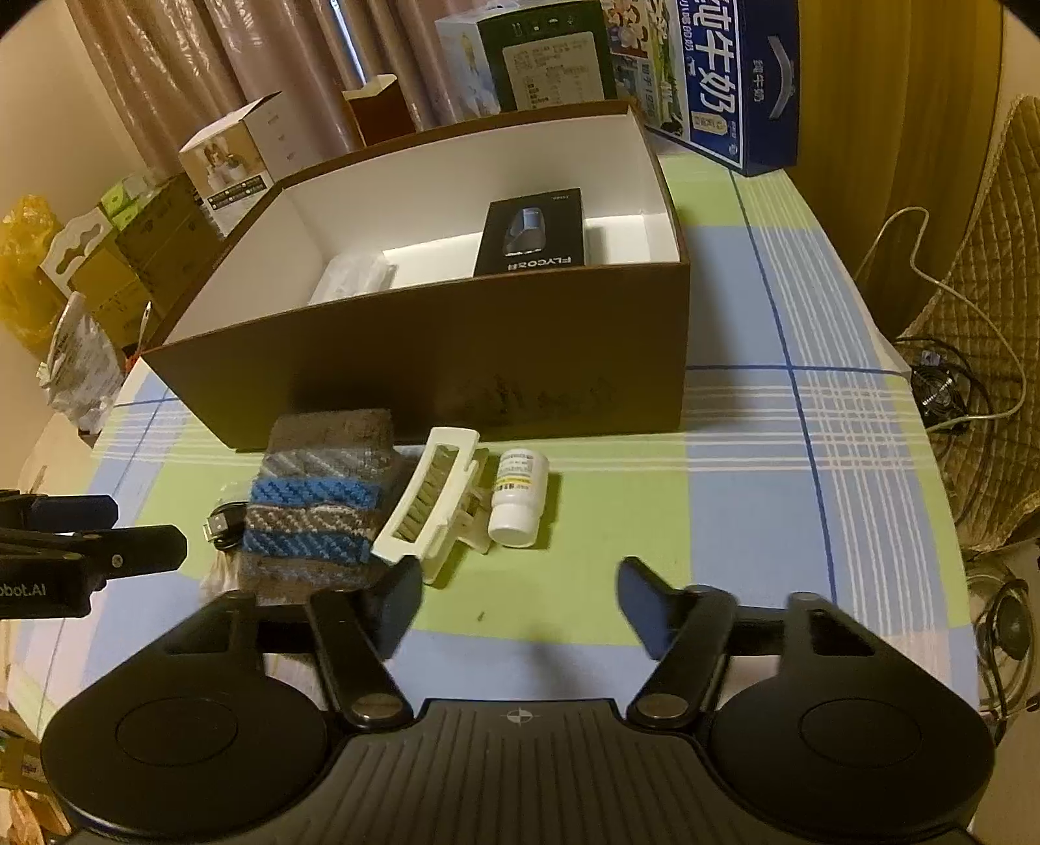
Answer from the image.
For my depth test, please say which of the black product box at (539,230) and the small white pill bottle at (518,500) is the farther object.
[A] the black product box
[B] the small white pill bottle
A
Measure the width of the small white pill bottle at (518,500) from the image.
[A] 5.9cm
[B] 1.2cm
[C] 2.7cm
C
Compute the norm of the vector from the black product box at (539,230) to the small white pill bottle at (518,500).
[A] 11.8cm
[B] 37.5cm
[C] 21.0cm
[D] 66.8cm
C
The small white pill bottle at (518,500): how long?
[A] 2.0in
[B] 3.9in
A
